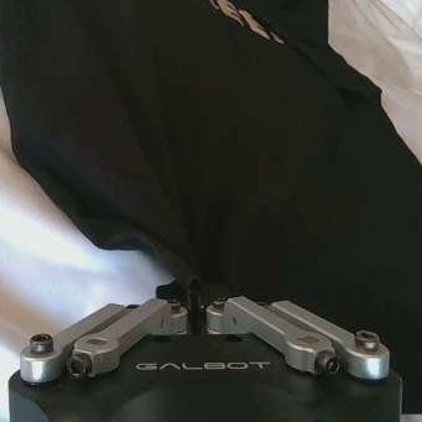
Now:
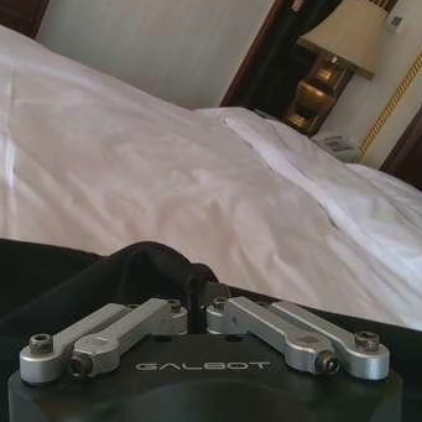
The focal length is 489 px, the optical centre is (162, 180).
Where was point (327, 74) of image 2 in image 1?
out of view
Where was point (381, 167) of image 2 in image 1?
out of view
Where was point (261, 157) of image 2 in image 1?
out of view
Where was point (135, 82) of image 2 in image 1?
out of view
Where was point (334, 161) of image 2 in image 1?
out of view
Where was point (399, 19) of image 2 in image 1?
out of view
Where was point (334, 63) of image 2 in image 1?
out of view
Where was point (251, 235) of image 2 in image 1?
out of view
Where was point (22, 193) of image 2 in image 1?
out of view
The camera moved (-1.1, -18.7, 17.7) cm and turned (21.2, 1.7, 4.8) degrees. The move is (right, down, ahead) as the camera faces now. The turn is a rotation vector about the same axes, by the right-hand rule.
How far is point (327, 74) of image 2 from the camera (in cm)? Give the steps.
Match in image 1: out of view, so can't triangulate
Estimated depth: about 257.3 cm
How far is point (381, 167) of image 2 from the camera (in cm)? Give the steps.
Match in image 1: out of view, so can't triangulate
Estimated depth: about 231.2 cm
